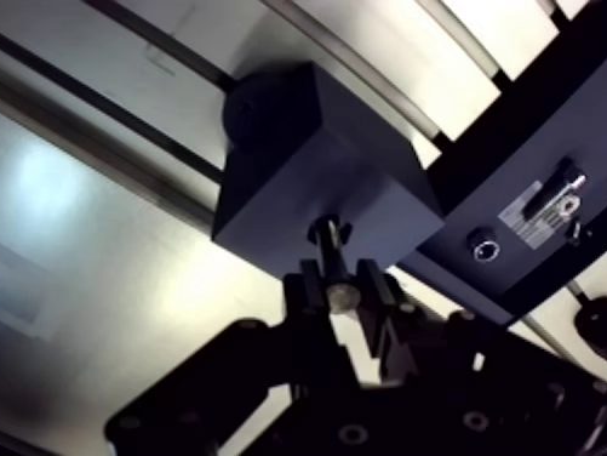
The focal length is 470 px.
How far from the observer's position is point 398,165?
20.3 centimetres

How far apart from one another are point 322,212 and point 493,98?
124mm

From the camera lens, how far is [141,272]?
29.4 cm

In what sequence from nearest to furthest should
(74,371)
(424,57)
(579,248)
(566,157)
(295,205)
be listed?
(295,205) → (424,57) → (566,157) → (579,248) → (74,371)

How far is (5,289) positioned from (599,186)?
1.425 feet

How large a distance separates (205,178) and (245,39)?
0.09 m

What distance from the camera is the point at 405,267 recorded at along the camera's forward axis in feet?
0.90

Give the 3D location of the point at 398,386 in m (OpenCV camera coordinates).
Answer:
(0.024, 0.039, 0.109)

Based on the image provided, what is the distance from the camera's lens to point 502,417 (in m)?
0.09

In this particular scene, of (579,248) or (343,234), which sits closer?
(343,234)

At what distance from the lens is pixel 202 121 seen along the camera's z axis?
0.24 metres

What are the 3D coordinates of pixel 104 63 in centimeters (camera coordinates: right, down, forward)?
(-10.1, -8.6, 21.3)

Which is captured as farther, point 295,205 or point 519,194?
point 519,194

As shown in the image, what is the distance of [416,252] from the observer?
0.27 m

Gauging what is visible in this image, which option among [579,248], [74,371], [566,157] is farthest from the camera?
[74,371]

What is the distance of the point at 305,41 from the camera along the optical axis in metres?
0.21

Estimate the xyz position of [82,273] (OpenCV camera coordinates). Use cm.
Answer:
(-15.0, 3.1, 29.2)

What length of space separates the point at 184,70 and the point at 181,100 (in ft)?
0.06

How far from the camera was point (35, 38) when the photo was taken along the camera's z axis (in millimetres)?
199

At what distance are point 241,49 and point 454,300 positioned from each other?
0.662 ft

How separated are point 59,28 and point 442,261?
26.9 centimetres

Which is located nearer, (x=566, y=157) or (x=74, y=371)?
(x=566, y=157)

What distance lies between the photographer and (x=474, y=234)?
286mm
